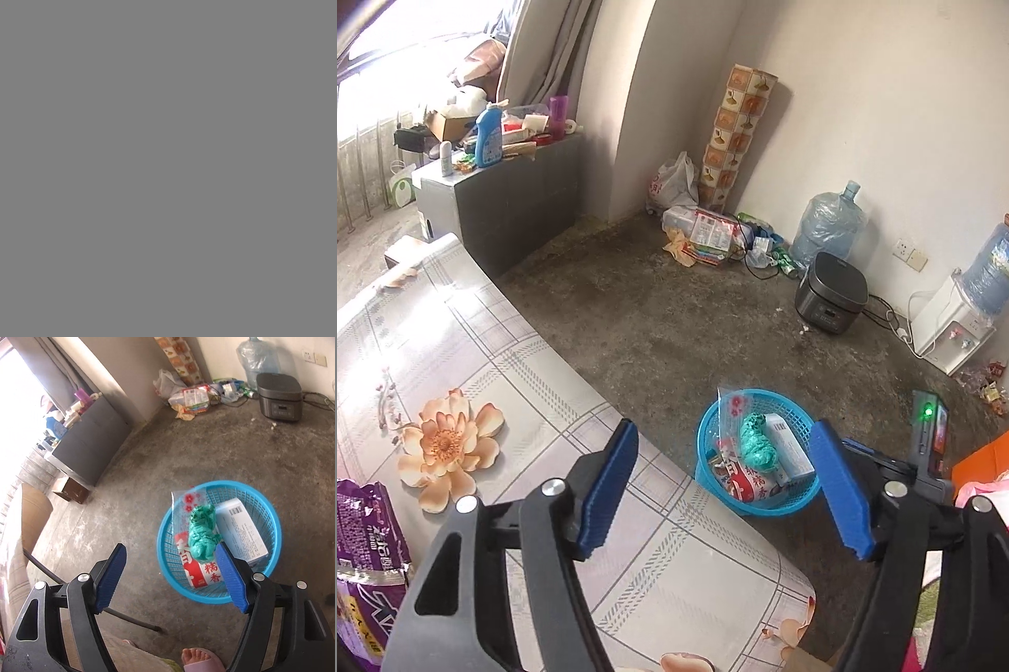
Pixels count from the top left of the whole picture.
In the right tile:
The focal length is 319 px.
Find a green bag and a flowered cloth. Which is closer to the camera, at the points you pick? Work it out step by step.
Green bag: at (757, 447), depth ≈ 51.0 cm
Flowered cloth: at (514, 413), depth ≈ 21.2 cm
Comparison: 21.2 < 51.0
Answer: flowered cloth
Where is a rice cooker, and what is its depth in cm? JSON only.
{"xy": [831, 300], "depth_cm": 103.7}
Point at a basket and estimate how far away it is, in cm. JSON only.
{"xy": [708, 439], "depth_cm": 56.6}
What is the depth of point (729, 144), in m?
1.167
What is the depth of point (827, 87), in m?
0.975
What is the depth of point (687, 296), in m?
1.074
